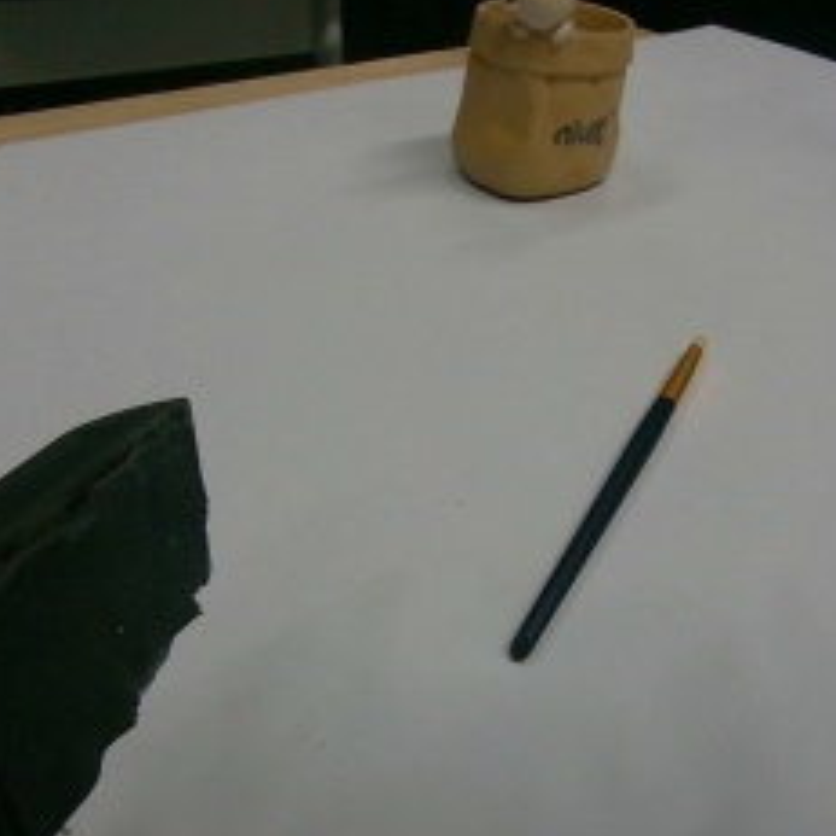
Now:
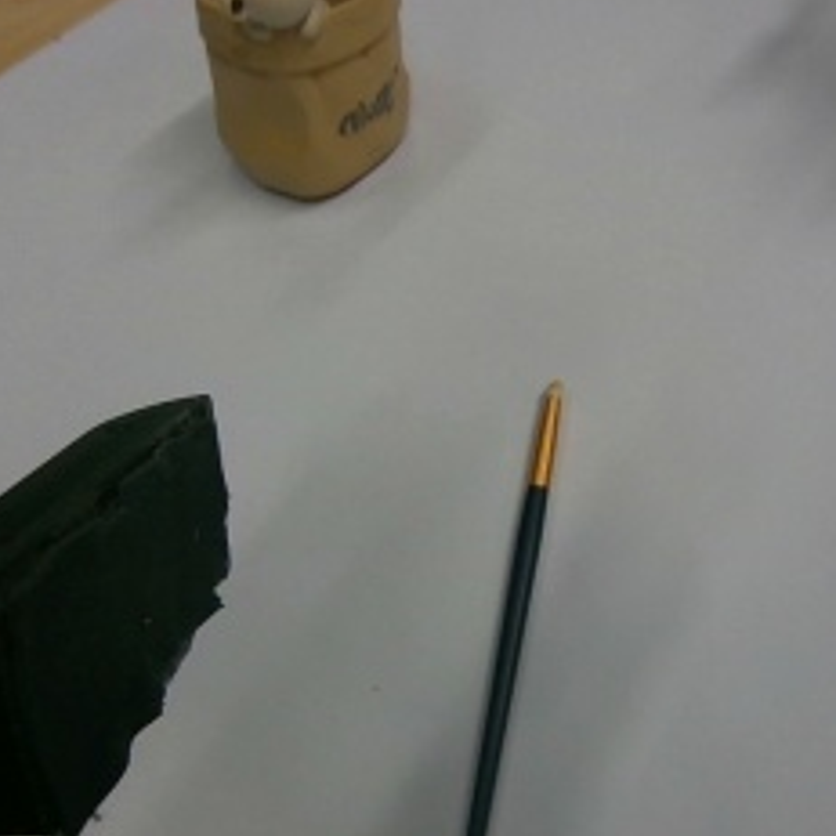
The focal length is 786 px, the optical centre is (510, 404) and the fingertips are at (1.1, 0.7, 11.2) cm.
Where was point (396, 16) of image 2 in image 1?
[625, 69]
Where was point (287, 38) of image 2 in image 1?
[539, 39]
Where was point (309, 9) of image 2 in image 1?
[564, 19]
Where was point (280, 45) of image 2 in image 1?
[532, 44]
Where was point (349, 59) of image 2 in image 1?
[581, 79]
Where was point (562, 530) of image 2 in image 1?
[681, 443]
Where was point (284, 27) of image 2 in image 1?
[540, 29]
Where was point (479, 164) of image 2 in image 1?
[664, 211]
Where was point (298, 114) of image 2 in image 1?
[526, 110]
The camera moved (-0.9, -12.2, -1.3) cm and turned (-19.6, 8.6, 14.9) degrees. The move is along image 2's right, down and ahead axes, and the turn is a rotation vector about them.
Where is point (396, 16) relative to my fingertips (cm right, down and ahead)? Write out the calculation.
Match in image 1: (625, 69)
Lens distortion: small
Without the rotation = (625, 69) rotated by (19.6, -8.6, -14.9) degrees = (367, -325)
Parallax in y = -325 - 16 = -341 px
Pixels from centre = -325 - 404 = -729 px
Depth = (focal length × move down - pixels from centre × move ahead) / parallax = (786 × (-12.2) - (-729) × (-1.3)) / (-341) = (-9589.2 - 947.7) / (-341) = -10536.9 / (-341) = 30.9 cm
Right of the camera = (x - centre x) × depth / focal length = (396 - 510) × 30.9 / 786 = -4.5 cm
Down from the camera = (y - centre y) × depth / focal length = (16 - 404) × 30.9 / 786 = -15.3 cm
From the fingertips = (right, down, depth) - fingertips = (-4.5, -15.3, 30.9) - (1.1, 0.7, 11.2) = (-5.6, -16.0, 19.7) cm
If I closed now, would that point be between the fingertips? no
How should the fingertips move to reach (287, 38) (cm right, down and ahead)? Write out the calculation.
Match in image 1: (539, 39)
Lens distortion: small
Without the rotation = (539, 39) rotated by (19.6, -8.6, -14.9) degrees = (247, -352)
Parallax in y = -352 - 38 = -390 px
Pixels from centre = -352 - 404 = -756 px
Depth = (focal length × move down - pixels from centre × move ahead) / parallax = (786 × (-12.2) - (-756) × (-1.3)) / (-390) = (-9589.2 - 982.8) / (-390) = -10572 / (-390) = 27.1 cm
Right of the camera ≈ -7.8 cm
Down from the camera ≈ -12.8 cm
From the fingertips = (right, down, depth) - fingertips = (-7.8, -12.8, 27.1) - (1.1, 0.7, 11.2) = (-8.9, -13.5, 15.9) cm
If I closed now, would that point be between the fingertips? no
